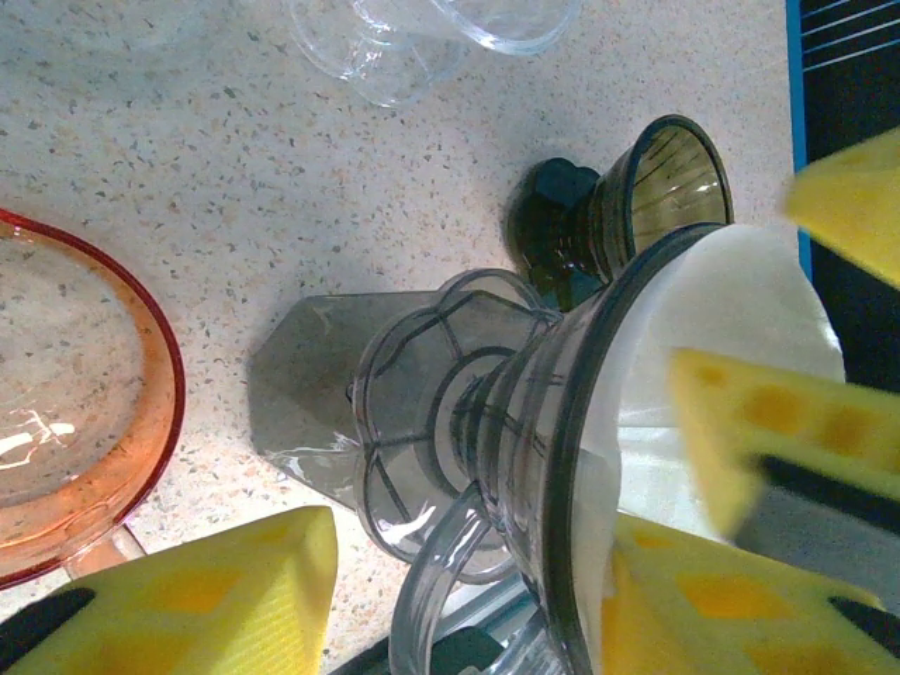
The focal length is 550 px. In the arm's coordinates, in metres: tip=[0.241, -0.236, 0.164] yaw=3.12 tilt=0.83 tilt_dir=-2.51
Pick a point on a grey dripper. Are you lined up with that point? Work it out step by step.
Grey dripper: pixel (464, 422)
Where the gripper would land if lowered vertically: (198, 423)
Gap right in the picture ≈ 0.036 m
Gap up in the picture ≈ 0.012 m
Picture right, in the arm's axes = (cos(yaw), sin(yaw)) = (cos(3.12), sin(3.12)) = (-1.000, 0.022)
Picture up, in the arm's axes = (-sin(yaw), cos(yaw)) = (-0.022, -1.000)
Move = gap right × picture right + gap up × picture up = 0.036 × (-1.000, 0.022) + 0.012 × (-0.022, -1.000) = (-0.036, -0.011) m
New position = tip + move = (0.241, -0.236) + (-0.036, -0.011) = (0.205, -0.247) m
Distance to move = √((-0.036)² + (-0.011)²) = 0.038 m
Lined up (within 0.02 m)? 0.038 ≥ 0.02, so no
